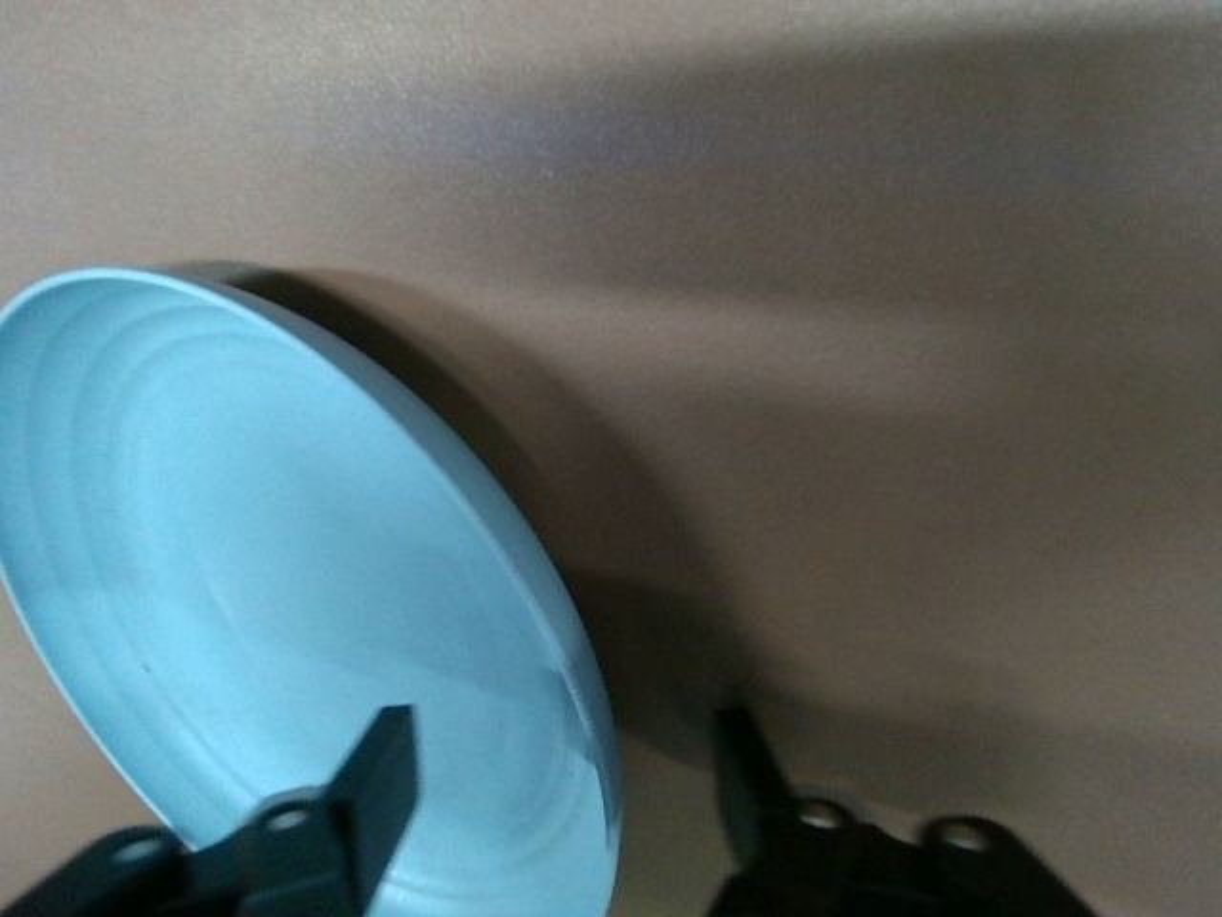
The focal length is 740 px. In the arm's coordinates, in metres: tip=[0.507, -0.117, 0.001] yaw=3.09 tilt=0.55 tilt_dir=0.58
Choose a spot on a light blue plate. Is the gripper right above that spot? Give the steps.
Light blue plate: at (256, 553)
Going straight down, the gripper lands at: (570, 725)
Offset right in the picture ≈ -0.097 m
Offset up in the picture ≈ 0.019 m
Picture right, in the arm's axes = (cos(yaw), sin(yaw)) = (cos(3.09), sin(3.09)) = (-0.999, 0.052)
Picture up, in the arm's axes = (-sin(yaw), cos(yaw)) = (-0.052, -0.999)
Move = offset right × picture right + offset up × picture up = -0.097 × (-0.999, 0.052) + 0.019 × (-0.052, -0.999) = (0.096, -0.024) m
Target = tip + move = (0.507, -0.117) + (0.096, -0.024) = (0.603, -0.141) m
Distance to move = √(0.096² + (-0.024)²) = 0.099 m
Lined up (within 0.02 m)? 0.099 ≥ 0.02, so no
